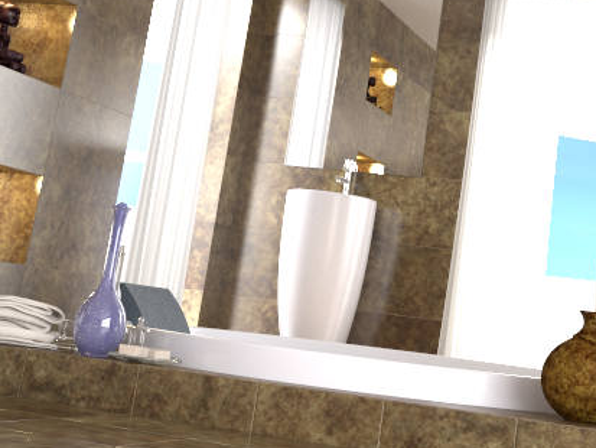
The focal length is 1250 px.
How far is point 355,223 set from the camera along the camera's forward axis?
627cm

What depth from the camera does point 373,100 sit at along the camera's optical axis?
6.67m

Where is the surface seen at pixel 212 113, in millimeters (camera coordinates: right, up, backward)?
(-451, 596, -6795)

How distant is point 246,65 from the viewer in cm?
682

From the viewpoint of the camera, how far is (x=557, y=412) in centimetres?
315

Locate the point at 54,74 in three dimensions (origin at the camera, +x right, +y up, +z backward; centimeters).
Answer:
(-100, 62, -529)

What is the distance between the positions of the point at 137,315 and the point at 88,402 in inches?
37.0

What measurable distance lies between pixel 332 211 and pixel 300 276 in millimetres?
347

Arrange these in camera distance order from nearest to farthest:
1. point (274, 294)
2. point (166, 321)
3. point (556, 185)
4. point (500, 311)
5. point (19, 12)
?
point (166, 321)
point (19, 12)
point (500, 311)
point (274, 294)
point (556, 185)

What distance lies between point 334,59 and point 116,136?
1.54 meters

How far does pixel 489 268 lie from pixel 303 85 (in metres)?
1.44

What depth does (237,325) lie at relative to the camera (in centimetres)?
681

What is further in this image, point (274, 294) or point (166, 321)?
point (274, 294)

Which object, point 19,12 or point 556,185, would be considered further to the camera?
point 556,185

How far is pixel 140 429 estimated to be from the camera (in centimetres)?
302

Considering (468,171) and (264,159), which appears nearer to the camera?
(468,171)

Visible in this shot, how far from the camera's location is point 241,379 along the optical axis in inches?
129

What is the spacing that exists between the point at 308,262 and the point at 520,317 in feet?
3.54

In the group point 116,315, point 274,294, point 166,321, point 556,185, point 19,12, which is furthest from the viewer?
point 556,185

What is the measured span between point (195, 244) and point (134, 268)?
864 millimetres

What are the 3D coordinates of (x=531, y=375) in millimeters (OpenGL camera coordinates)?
(885, -567, -4777)

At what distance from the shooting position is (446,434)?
121 inches

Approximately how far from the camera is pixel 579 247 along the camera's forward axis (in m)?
21.7
